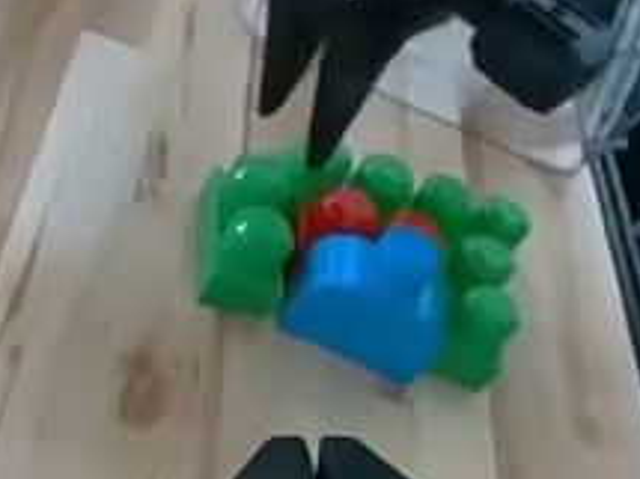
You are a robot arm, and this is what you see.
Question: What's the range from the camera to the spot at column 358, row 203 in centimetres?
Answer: 42.4 centimetres or so.

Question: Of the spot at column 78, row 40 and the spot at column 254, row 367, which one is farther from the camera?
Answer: The spot at column 78, row 40, by depth.

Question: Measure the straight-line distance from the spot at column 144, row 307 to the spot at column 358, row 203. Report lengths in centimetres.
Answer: ~10.6 centimetres

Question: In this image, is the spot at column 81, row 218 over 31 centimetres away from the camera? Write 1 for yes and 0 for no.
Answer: 1

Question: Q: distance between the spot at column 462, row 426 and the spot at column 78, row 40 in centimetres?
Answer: 25.9 centimetres or so.

